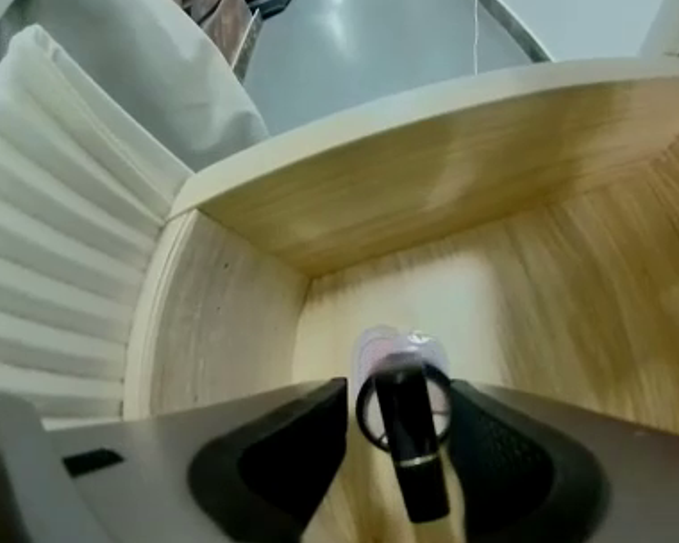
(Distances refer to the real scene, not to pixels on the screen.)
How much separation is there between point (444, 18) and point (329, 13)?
2.348ft

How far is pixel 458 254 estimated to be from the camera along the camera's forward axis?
6.12 inches

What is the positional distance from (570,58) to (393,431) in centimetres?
116.7

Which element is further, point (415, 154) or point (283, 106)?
point (283, 106)

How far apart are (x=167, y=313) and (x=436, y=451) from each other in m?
0.110

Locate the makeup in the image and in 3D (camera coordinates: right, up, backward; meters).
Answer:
[415, 458], at (0.025, -0.071, -0.089)

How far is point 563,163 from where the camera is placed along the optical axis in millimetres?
102

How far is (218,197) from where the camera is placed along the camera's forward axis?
0.095m

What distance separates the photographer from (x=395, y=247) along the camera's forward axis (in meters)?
0.166

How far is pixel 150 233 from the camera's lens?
9.5 centimetres

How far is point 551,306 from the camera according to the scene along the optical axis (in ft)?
0.418

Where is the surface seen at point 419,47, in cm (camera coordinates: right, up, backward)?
(31.8, 102.7, -96.1)

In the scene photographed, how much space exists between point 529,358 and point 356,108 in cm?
15.4

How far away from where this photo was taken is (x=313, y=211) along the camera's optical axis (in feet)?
0.377

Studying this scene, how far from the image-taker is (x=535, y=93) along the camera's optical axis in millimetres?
64

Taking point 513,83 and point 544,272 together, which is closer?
point 513,83

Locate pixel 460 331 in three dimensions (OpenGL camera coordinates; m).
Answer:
(0.069, -0.036, -0.146)

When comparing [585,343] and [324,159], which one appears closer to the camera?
[324,159]
